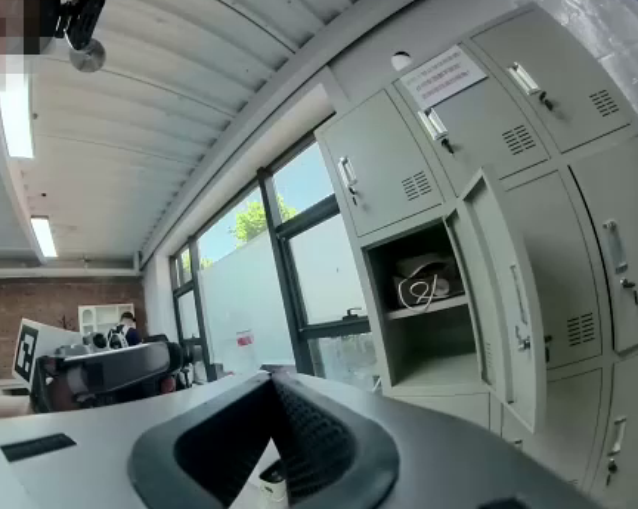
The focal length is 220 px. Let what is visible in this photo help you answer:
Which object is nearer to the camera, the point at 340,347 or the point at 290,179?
the point at 340,347

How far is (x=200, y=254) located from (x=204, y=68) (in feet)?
7.565

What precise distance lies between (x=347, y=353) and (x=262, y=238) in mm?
1230

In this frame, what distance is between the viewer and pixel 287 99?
1.467 meters

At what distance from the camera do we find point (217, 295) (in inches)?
95.14

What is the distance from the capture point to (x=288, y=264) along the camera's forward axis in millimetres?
1780

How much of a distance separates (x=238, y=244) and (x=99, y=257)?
10.059 ft

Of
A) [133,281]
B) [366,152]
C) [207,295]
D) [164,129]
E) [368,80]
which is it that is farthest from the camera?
[133,281]

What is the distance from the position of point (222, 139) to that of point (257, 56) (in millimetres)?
787

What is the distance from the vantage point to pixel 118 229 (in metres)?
2.463

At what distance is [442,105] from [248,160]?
65.81 inches

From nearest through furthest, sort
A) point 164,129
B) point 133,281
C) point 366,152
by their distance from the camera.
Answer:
1. point 366,152
2. point 164,129
3. point 133,281

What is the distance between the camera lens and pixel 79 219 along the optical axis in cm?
186.2

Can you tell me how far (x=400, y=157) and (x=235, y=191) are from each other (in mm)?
1998

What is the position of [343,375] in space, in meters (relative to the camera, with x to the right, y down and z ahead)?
(0.206, 0.898, 1.566)

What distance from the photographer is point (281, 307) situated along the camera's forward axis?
6.024 feet

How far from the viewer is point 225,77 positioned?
128.9 cm

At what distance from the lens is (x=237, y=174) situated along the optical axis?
1.964 meters

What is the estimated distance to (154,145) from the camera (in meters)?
1.566

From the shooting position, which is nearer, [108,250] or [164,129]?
[164,129]

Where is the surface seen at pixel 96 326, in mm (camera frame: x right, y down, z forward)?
(-3661, 1233, 2496)

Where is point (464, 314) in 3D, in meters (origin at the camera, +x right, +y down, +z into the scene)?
(0.579, 0.229, 0.819)
